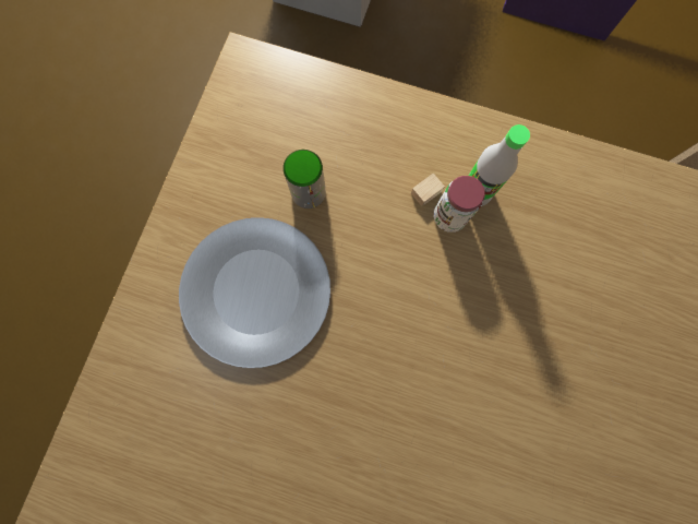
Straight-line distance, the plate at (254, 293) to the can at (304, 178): 9.1 in.
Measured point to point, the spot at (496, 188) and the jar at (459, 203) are 3.6 in apart.
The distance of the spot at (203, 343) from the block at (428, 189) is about 19.1 in.
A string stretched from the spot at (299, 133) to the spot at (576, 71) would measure 63.5 in.
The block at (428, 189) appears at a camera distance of 34.3 in.
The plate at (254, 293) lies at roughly 33.7 in from the camera.
